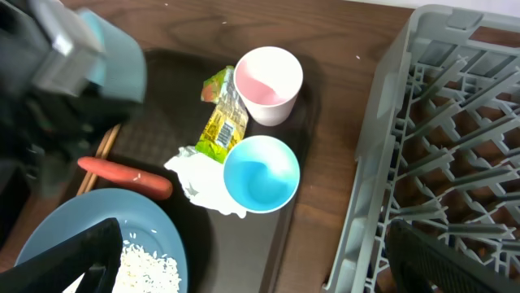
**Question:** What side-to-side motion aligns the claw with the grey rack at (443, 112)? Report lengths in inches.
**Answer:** It comes to 7.4 in right.

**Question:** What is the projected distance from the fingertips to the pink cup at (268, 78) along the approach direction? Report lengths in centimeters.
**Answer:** Something like 26.1 cm.

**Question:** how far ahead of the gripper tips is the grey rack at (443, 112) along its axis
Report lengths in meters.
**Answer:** Roughly 0.186 m.

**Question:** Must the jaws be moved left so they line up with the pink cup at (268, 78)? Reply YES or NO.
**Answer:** NO.

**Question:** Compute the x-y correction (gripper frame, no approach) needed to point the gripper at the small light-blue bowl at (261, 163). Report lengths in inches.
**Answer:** The gripper should go 0.1 in right and 3.1 in down.

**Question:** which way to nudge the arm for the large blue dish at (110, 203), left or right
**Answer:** For the large blue dish at (110, 203), it's left.

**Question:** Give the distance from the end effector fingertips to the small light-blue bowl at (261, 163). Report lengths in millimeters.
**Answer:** My estimate: 220 mm.

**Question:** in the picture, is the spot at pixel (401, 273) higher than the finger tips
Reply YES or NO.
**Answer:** NO.

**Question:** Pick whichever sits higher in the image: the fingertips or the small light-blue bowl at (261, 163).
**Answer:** The small light-blue bowl at (261, 163) is higher in the image.

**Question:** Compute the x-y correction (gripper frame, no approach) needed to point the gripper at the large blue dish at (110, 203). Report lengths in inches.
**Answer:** The alignment correction needed for the large blue dish at (110, 203) in the gripper's own frame is 7.0 in left and 4.8 in down.

